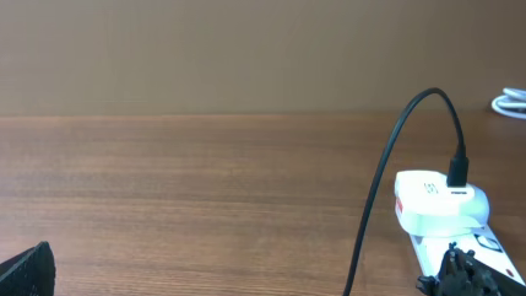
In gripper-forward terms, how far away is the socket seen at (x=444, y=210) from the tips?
189 mm or so.

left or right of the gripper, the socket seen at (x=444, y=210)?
Right for the socket seen at (x=444, y=210).

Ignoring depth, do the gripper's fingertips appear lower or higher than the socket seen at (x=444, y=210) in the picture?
In the picture, the gripper's fingertips appear lower than the socket seen at (x=444, y=210).

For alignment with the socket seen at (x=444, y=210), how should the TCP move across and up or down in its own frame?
The gripper should go 158 mm right and 126 mm down.

